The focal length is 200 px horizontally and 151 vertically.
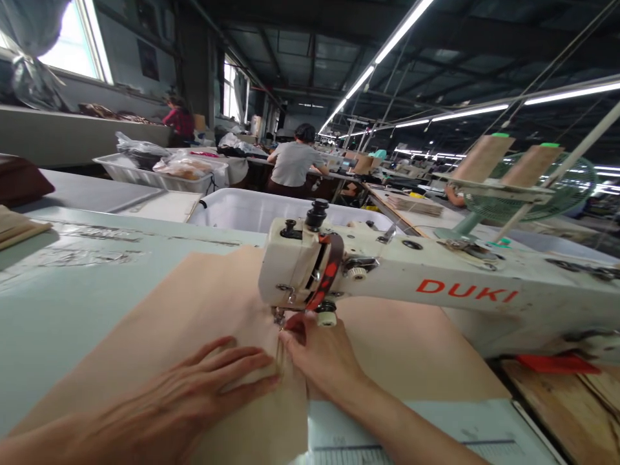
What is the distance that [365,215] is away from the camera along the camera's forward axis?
45.99 inches

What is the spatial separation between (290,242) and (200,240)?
0.381m

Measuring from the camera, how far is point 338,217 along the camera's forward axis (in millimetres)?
1222

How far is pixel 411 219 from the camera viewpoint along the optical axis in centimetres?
130.1

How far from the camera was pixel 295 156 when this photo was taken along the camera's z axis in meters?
1.556

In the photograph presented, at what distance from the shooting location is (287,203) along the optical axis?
3.868ft

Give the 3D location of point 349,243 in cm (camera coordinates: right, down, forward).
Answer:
(3.6, 1.3, 18.4)

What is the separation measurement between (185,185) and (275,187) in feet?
2.439

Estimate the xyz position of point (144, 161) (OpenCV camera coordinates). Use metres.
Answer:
(-1.076, -0.614, 1.272)

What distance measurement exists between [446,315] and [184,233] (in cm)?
57.5

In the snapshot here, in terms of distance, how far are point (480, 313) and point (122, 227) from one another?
2.311 ft

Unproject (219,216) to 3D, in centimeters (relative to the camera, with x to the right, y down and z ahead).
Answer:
(-46.7, -11.3, 102.0)

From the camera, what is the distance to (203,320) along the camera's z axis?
0.928ft

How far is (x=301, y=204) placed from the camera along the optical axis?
1.186 meters

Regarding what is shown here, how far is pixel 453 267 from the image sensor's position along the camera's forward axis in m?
0.191

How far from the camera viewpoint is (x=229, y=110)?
21.055ft
